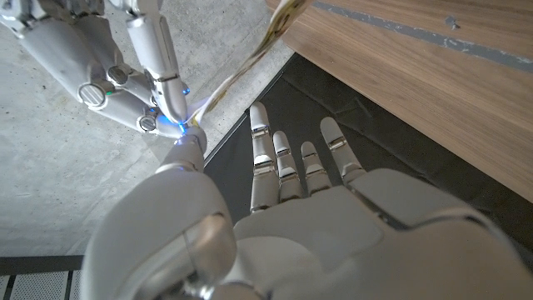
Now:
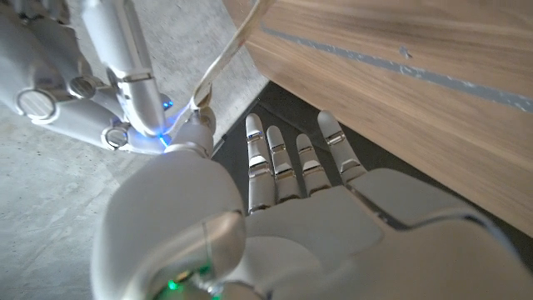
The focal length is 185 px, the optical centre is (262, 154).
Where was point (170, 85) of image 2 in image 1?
[196, 58]
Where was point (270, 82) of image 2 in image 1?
[295, 54]
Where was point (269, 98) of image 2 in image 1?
[293, 71]
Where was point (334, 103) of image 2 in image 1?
[364, 79]
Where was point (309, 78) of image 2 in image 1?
[338, 51]
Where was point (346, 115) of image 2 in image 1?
[376, 91]
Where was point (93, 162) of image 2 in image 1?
[131, 132]
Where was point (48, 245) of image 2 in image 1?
[100, 201]
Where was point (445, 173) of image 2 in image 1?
[482, 157]
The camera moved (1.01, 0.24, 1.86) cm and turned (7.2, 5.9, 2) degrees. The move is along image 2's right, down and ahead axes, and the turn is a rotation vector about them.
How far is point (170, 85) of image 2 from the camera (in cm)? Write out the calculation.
Same point in image 1: (196, 58)
Lens distortion: small, but non-square pixels can throw off triangulation
Estimated depth ≈ 71.0 cm
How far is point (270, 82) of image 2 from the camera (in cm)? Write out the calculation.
Same point in image 1: (295, 54)
Lens distortion: small, but non-square pixels can throw off triangulation
Estimated depth ≈ 88.9 cm
